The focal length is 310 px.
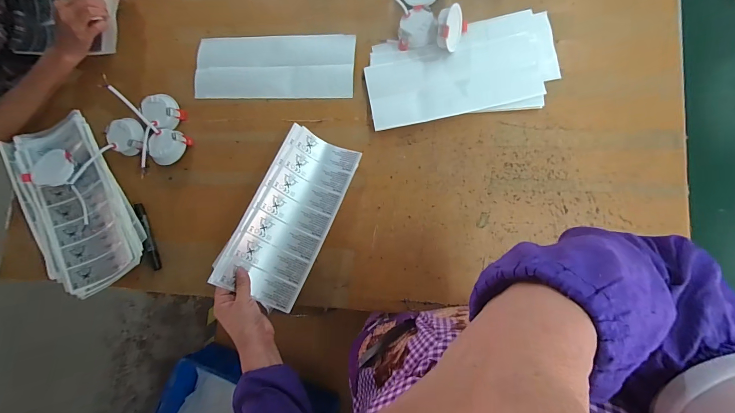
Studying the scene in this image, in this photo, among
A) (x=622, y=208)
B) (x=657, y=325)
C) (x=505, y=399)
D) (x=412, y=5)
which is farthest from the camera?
(x=412, y=5)

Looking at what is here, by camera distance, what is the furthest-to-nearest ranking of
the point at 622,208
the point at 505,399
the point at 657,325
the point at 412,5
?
1. the point at 412,5
2. the point at 622,208
3. the point at 657,325
4. the point at 505,399

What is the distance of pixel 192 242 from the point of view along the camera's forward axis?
589mm

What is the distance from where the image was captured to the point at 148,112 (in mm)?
585

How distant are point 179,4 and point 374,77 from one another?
45.2 centimetres

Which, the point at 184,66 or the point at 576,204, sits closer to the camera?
the point at 576,204

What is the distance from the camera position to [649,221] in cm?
50.6

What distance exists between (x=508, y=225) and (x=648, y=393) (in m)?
0.361

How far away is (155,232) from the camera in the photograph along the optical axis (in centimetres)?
59.7

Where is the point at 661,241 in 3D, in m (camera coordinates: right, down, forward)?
(0.213, 0.025, 0.227)

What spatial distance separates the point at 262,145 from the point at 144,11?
396 millimetres

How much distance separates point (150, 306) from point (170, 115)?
3.763ft

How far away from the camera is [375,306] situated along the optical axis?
54.1 cm

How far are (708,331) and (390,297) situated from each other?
40.2 centimetres

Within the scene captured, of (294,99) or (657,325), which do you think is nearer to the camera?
(657,325)

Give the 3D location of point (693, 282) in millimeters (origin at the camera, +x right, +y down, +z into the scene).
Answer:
(207, 48, 199)

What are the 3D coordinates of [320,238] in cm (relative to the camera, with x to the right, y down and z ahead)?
(-7.9, 5.5, 53.3)

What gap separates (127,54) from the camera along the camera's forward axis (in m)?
0.632

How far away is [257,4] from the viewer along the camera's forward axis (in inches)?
25.11

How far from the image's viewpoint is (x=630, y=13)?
0.542 m

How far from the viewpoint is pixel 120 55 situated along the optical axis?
62.9 cm

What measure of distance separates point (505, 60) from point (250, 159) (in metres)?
0.493

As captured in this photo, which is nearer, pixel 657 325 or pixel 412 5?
pixel 657 325
